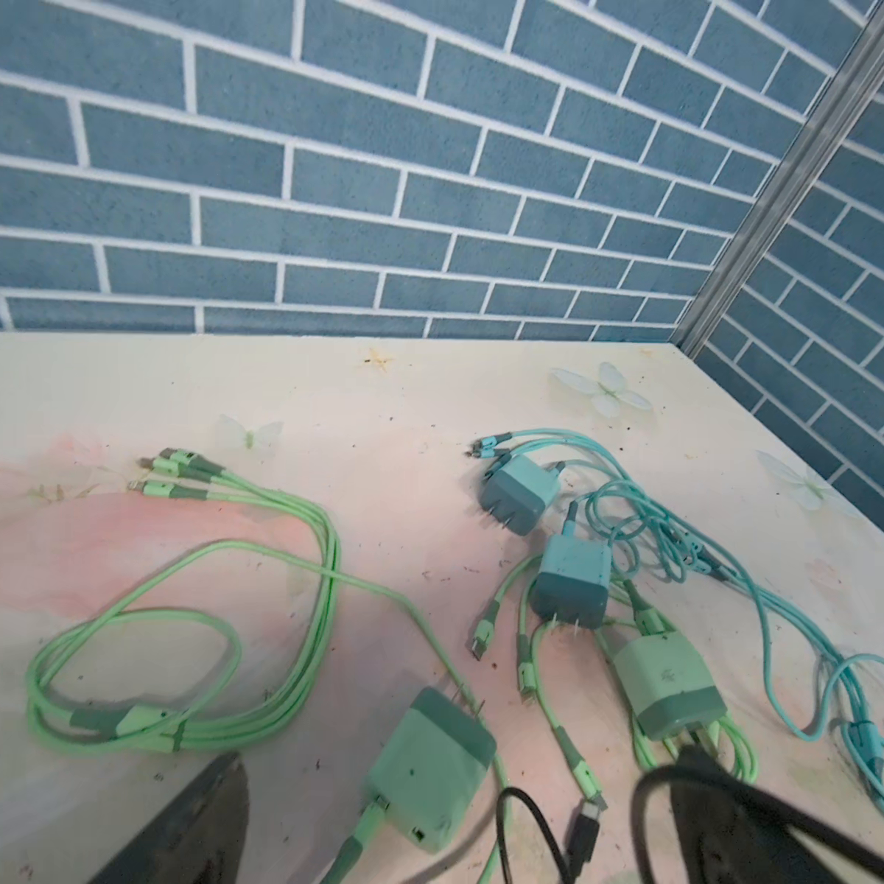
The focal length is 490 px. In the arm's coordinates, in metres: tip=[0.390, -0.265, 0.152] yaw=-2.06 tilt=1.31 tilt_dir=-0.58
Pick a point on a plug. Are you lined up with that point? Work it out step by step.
Plug: at (589, 815)
Going straight down, the gripper lands: below the image
Gap right in the image: about 0.115 m
Gap up in the image: about 0.040 m
Image right, in the arm's axes = (cos(yaw), sin(yaw)) = (cos(-2.06), sin(-2.06)) = (-0.470, -0.883)
Image up, in the arm's axes = (-sin(yaw), cos(yaw)) = (0.883, -0.470)
Move = gap right * image right + gap up * image up = 0.115 * (-0.470, -0.883) + 0.040 * (0.883, -0.470) = (-0.019, -0.120) m
Goal = tip + move = (0.390, -0.265) + (-0.019, -0.120) = (0.371, -0.385) m
Distance to move = sqrt((-0.019)^2 + (-0.120)^2) = 0.121 m
Lined up (within 0.02 m)? 0.121 >= 0.02, so no
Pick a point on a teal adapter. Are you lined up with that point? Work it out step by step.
Teal adapter: at (521, 486)
Going straight down, the gripper lands: below the image
Gap right in the image: about 0.087 m
Gap up in the image: about 0.215 m
Image right, in the arm's axes = (cos(yaw), sin(yaw)) = (cos(-2.06), sin(-2.06)) = (-0.470, -0.883)
Image up, in the arm's axes = (-sin(yaw), cos(yaw)) = (0.883, -0.470)
Move = gap right * image right + gap up * image up = 0.087 * (-0.470, -0.883) + 0.215 * (0.883, -0.470) = (0.149, -0.178) m
Goal = tip + move = (0.390, -0.265) + (0.149, -0.178) = (0.539, -0.443) m
Distance to move = sqrt(0.149^2 + (-0.178)^2) = 0.232 m
Lined up (within 0.02 m)? 0.232 >= 0.02, so no
